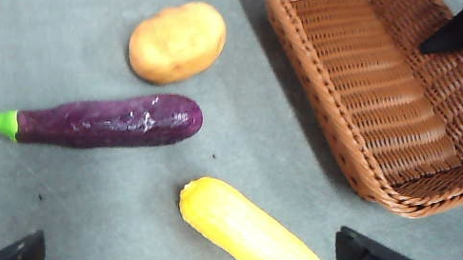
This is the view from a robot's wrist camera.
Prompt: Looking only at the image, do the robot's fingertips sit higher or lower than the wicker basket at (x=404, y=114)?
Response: lower

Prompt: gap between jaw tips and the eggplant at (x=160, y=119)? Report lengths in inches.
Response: roughly 8.7 in

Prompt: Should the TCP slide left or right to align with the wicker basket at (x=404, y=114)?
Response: right

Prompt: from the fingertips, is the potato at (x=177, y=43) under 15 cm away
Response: nope

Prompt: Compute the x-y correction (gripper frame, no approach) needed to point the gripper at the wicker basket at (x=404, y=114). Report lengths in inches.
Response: right 8.6 in, then down 1.8 in

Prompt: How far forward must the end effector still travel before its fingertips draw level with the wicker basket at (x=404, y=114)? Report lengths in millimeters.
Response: roughly 319 mm

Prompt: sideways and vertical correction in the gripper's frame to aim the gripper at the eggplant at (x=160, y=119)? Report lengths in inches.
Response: left 1.0 in, then down 0.8 in

